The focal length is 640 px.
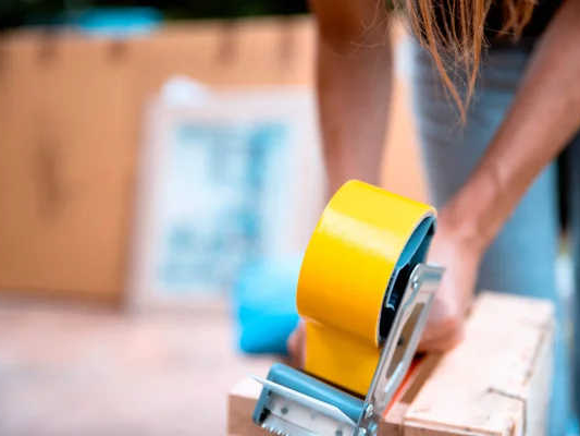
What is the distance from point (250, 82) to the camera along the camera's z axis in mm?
2128

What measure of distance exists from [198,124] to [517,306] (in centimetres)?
154

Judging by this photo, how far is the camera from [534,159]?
0.55 m

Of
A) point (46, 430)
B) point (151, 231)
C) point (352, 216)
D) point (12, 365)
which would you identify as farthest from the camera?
point (151, 231)

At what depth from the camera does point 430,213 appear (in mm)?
428

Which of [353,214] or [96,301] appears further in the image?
[96,301]

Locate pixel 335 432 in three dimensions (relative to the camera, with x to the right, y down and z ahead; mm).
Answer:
(28, 132, 397)

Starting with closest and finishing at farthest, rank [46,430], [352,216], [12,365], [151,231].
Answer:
[352,216] → [46,430] → [12,365] → [151,231]

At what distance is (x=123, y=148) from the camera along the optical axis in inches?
85.1

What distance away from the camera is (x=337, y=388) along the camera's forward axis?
44cm

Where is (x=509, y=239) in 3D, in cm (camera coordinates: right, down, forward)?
(28, 3, 81)

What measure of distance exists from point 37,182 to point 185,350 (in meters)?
0.96

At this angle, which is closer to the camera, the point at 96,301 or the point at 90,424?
the point at 90,424

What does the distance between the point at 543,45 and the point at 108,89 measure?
1853 mm

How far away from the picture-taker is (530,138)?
546 millimetres

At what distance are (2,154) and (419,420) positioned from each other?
2156mm

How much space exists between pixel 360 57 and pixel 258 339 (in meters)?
0.61

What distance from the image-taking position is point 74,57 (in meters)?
2.24

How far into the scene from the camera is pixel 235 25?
2.17m

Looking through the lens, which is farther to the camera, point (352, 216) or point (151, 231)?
point (151, 231)

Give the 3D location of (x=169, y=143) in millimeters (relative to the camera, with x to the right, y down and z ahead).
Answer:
(-391, -241, 2079)

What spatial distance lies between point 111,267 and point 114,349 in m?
0.57

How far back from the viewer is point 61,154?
2.20 metres
